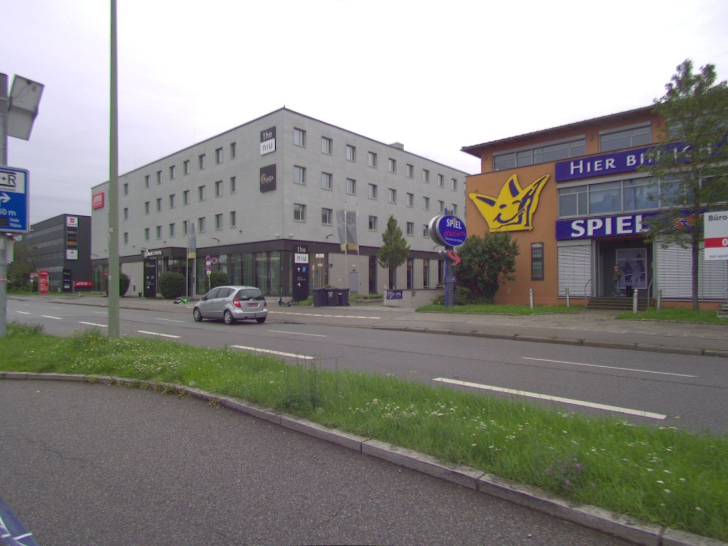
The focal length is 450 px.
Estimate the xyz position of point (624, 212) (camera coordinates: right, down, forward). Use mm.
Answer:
(13005, -2933, 23221)

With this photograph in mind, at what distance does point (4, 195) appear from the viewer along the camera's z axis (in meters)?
10.3

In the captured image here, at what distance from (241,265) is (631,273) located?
29882 mm

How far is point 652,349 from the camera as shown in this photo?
435 inches

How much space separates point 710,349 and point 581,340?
262cm

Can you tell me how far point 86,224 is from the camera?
72325 mm

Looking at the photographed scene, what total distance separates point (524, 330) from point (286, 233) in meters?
25.7

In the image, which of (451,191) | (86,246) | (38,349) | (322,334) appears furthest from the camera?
(86,246)

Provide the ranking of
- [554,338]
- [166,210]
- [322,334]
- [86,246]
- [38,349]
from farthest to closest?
[86,246]
[166,210]
[322,334]
[554,338]
[38,349]

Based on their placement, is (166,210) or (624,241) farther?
(166,210)

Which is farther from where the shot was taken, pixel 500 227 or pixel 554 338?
pixel 500 227

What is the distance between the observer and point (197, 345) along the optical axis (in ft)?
36.6

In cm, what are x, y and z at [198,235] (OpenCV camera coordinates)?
(-1677, -366, 4541)

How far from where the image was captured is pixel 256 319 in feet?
58.7

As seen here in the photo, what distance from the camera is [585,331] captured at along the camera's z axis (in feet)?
44.3

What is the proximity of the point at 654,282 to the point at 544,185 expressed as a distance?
288 inches

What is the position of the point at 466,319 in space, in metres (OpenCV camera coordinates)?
(3.91, 1.72, 17.56)

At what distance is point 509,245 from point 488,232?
3.63 m

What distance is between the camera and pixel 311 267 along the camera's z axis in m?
30.8

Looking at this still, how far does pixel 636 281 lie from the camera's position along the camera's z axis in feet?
81.5

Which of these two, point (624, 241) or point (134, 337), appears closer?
point (134, 337)

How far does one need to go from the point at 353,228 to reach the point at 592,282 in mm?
16402

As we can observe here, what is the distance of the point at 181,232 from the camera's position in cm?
4779
